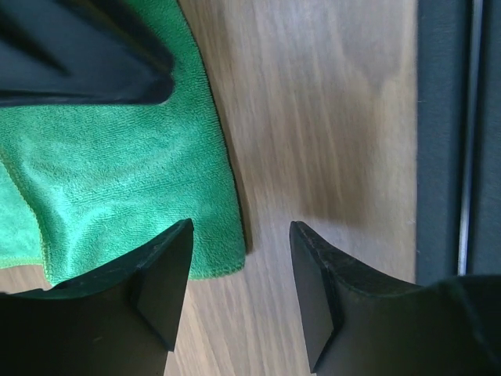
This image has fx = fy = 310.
Prompt: Determine whether the green towel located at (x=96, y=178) is within 220 mm of the end-effector fingertips. Write 1 for yes and 0 for no.
Response: 1

